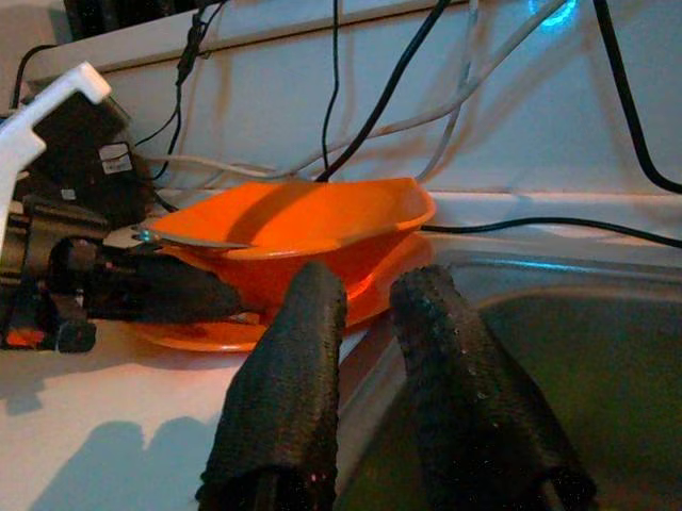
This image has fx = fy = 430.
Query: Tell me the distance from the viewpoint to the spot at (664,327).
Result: The camera is 26.8 cm from the spot at (664,327).
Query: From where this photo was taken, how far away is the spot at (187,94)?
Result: The depth is 50.8 cm.
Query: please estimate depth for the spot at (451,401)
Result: It's about 6.8 cm away.
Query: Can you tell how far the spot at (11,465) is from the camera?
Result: 17.0 cm from the camera.
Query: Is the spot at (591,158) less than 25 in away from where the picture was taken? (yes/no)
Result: Yes
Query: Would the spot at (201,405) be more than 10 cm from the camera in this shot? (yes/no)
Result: Yes
